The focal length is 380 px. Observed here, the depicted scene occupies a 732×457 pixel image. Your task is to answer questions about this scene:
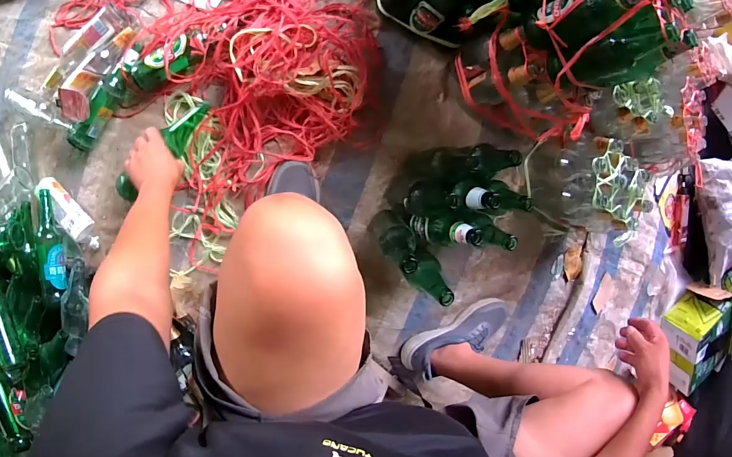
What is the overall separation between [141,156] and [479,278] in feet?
2.539

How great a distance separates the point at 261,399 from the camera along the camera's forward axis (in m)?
0.296

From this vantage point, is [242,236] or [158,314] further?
[158,314]

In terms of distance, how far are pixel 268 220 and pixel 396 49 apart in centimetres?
60.9

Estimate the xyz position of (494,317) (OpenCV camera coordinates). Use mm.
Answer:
(309, 212, 856)

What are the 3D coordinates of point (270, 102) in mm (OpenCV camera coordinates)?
(-183, -246, 697)

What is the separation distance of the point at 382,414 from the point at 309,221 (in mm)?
219

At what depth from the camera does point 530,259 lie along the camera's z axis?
88.9 cm

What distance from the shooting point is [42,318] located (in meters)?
0.632

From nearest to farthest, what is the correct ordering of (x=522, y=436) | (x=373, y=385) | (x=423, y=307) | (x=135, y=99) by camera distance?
(x=373, y=385)
(x=522, y=436)
(x=135, y=99)
(x=423, y=307)

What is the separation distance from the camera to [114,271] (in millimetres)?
350

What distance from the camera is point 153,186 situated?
0.530 m

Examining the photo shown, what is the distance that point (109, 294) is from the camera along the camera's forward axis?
1.073 feet

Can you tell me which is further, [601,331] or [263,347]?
[601,331]

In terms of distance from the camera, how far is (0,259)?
580 mm

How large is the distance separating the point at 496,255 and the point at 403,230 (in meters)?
0.353

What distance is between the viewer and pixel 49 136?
61.9 cm

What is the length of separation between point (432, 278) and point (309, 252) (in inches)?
16.97

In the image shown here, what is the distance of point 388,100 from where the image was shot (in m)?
0.761

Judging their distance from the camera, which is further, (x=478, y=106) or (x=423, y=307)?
(x=423, y=307)

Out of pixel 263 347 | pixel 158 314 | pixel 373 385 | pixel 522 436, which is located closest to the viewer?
pixel 263 347

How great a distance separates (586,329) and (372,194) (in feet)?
2.480

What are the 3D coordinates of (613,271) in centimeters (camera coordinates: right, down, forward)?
(74.2, 14.5, 95.7)
